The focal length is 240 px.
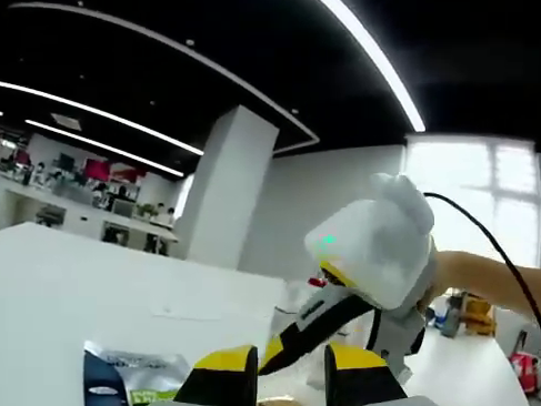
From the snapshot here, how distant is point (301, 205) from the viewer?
3.48 metres

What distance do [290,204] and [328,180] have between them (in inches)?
28.27

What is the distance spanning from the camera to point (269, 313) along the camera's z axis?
0.52 metres

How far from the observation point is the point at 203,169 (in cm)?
323.3

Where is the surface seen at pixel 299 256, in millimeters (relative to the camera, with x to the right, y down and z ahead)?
(396, 738, 3160)

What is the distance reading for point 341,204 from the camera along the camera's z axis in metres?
2.98

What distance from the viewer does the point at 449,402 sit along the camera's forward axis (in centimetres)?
16.6

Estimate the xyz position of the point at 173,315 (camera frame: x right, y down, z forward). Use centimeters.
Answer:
(-16.4, 18.0, 33.4)

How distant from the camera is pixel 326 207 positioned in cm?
314.2

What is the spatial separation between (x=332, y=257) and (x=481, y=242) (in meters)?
2.52

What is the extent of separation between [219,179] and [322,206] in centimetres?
143.4

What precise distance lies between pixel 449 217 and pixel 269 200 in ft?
9.26

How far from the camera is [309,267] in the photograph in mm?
2983

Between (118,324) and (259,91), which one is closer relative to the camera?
(118,324)

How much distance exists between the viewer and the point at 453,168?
2029mm

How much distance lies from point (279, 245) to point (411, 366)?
3.21 m

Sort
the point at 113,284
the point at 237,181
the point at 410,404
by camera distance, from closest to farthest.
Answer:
the point at 410,404 < the point at 113,284 < the point at 237,181

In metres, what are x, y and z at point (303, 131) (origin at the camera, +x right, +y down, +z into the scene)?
(0.476, -1.069, 3.354)

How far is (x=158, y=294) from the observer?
0.41 metres

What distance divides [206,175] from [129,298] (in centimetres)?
287.6

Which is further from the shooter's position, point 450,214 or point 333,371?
point 450,214

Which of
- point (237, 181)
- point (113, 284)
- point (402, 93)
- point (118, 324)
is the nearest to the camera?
point (118, 324)
